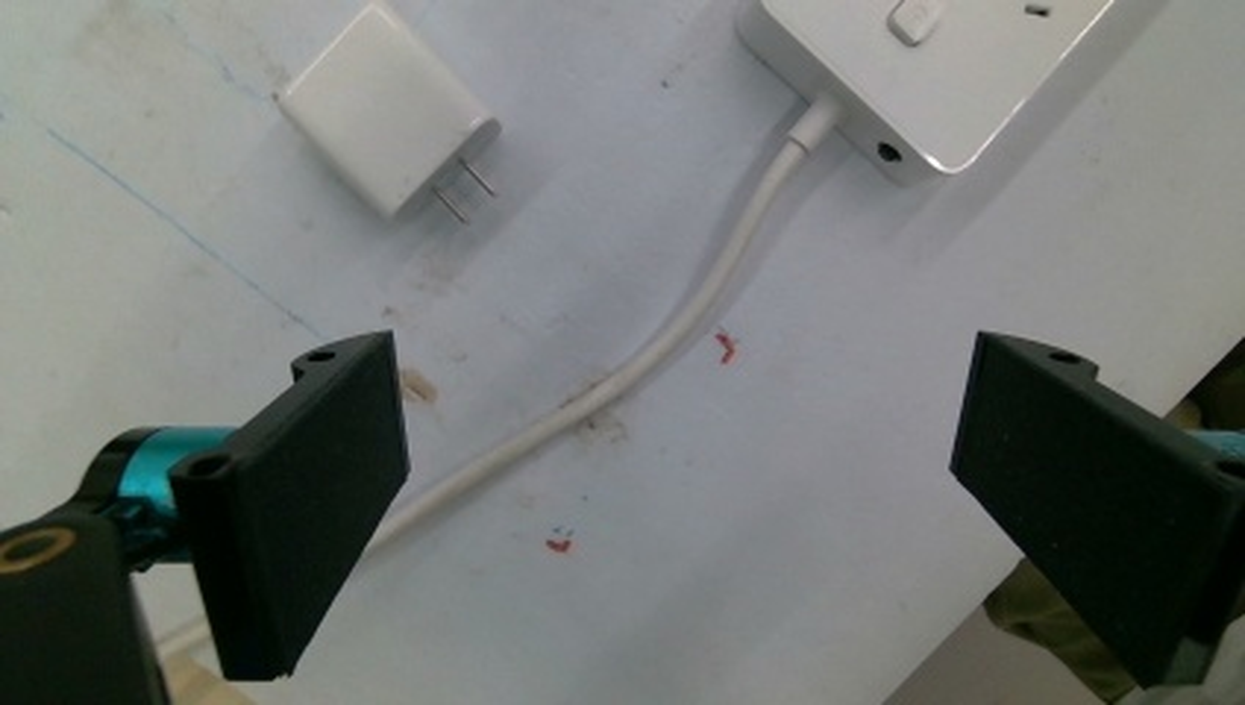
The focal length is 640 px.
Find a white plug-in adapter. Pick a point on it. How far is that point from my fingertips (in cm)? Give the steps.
Where the fingertips would meet: pixel (677, 394), depth ≈ 11.4 cm
White plug-in adapter: pixel (377, 101), depth ≈ 18.9 cm
Forward = object depth - fingertip depth = 18.9 - 11.4 = 7.5 cm
Right of the fingertips ≈ -8.3 cm
Down from the fingertips ≈ -8.2 cm
Total distance = sqrt(forward^2 + right^2 + down^2) = sqrt(7.5^2 + (-8.3)^2 + (-8.2)^2) = 13.9 cm
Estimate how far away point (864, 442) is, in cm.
23.9
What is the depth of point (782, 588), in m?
0.248
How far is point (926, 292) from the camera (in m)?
0.231
